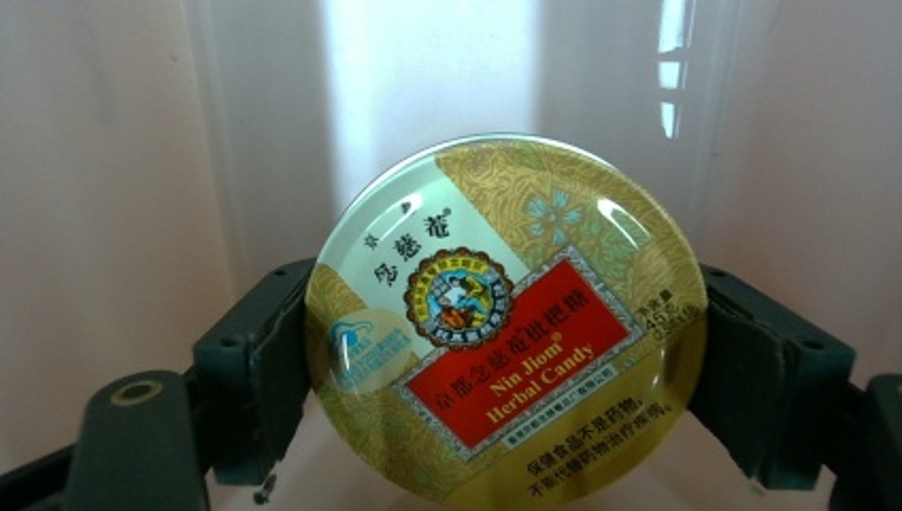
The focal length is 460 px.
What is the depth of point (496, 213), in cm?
6.7
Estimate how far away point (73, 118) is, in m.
0.13
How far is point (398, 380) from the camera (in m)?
0.07
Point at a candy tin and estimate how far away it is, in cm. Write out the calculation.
Position in the image: (505, 320)
Edge pixels: (307, 322), (703, 322)
Apparent size = 703 - 307 = 396 px
Physical size: about 6.2 cm
Depth = focal length * physical size / apparent size = 460 * 6.2 / 396 = 7.2 cm
